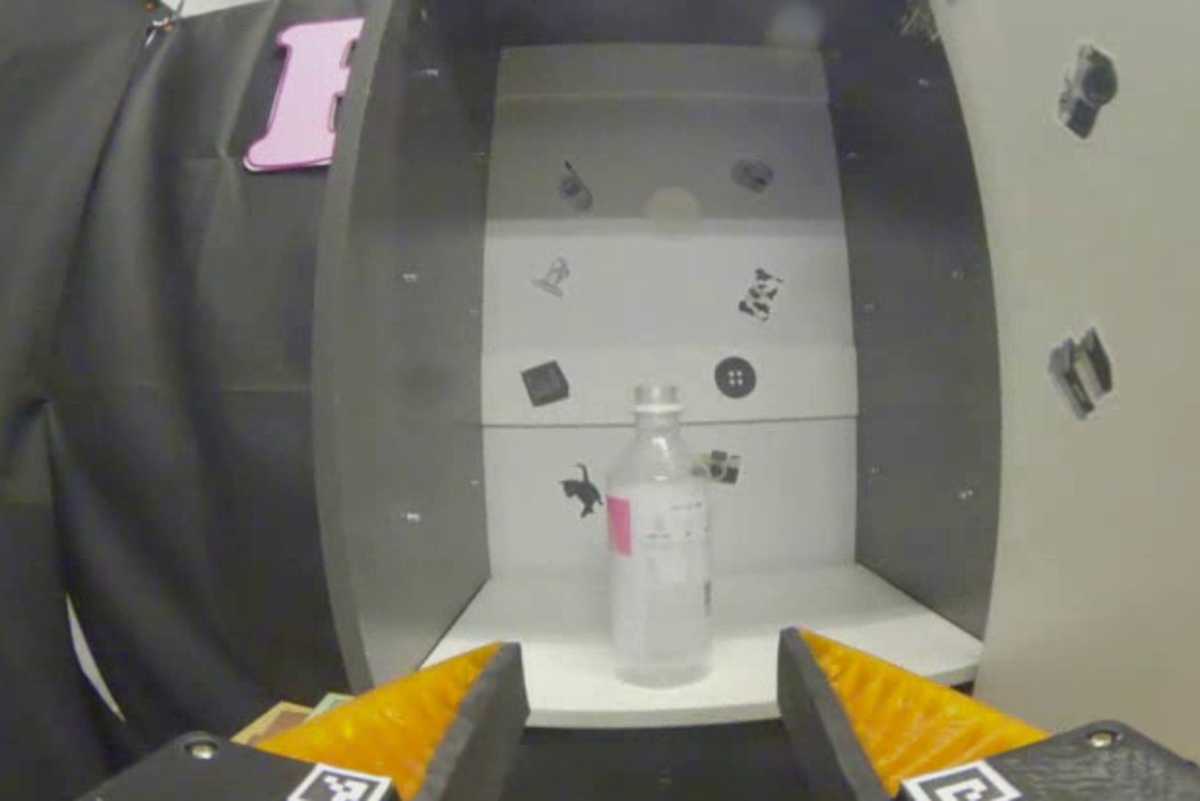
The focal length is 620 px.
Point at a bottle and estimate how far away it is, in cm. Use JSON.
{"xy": [650, 483], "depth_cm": 32.6}
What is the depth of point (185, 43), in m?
0.853
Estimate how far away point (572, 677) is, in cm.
33.1
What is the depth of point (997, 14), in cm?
27.9
